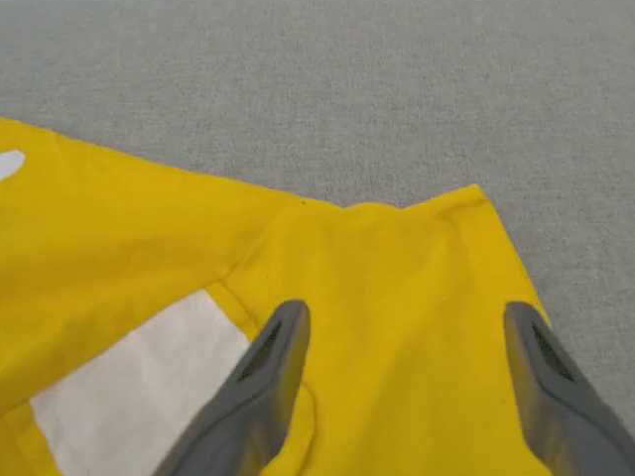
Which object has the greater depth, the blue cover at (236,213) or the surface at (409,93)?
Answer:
I can't find the blue cover in this picture.
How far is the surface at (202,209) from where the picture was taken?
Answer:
That's 0.194 m.
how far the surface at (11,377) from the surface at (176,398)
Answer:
About 0.045 m.
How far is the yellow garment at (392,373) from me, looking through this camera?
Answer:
Maybe 0.160 m.
